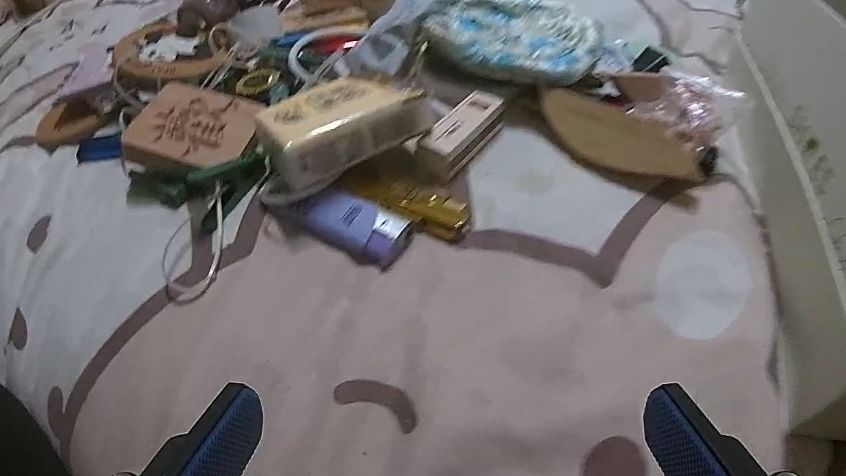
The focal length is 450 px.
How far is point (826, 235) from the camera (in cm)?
14.1
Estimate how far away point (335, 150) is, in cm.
18.7
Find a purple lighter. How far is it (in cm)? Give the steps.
Pixel: (365, 227)
Edges: (333, 246), (359, 196)
Span in pixels = √((359 − 333)² + (246 − 196)²) = 56 px
Physical span ≈ 2.5 cm
Depth = focal length × physical span / span in pixels = 450 × 2.5 / 56 = 20.1 cm
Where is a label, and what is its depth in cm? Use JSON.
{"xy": [336, 136], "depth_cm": 18.5}
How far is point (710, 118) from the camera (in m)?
0.212
